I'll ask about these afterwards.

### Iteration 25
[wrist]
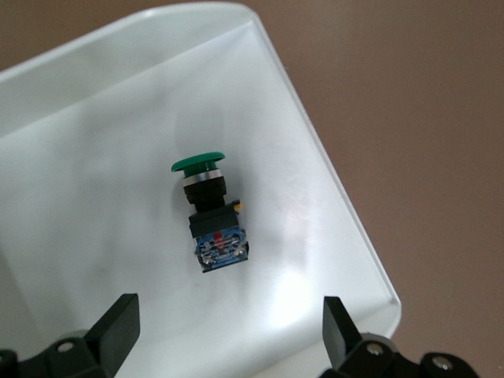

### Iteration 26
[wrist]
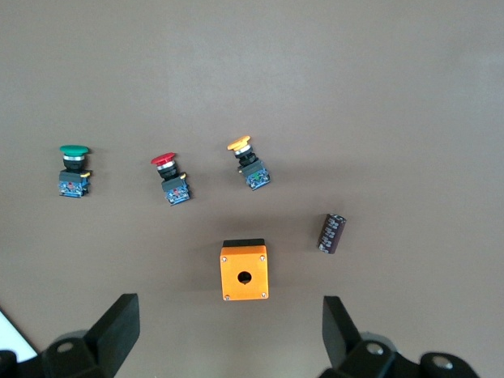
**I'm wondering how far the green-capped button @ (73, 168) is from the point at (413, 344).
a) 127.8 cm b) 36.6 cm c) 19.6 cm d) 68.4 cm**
d

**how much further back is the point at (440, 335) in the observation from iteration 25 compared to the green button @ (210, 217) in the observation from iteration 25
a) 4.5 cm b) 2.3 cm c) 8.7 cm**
c

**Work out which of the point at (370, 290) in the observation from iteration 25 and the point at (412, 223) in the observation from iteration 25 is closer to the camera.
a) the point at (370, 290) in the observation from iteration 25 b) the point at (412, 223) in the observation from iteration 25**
a

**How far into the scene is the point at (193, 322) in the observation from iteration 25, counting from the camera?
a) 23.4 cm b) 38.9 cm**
a

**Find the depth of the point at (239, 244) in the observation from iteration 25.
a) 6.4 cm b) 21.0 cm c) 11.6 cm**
b

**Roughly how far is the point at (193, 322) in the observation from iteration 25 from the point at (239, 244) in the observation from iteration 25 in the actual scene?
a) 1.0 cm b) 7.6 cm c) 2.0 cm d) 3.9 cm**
b

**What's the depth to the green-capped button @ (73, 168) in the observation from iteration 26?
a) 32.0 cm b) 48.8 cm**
b

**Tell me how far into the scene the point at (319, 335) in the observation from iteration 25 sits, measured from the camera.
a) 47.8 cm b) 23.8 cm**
b

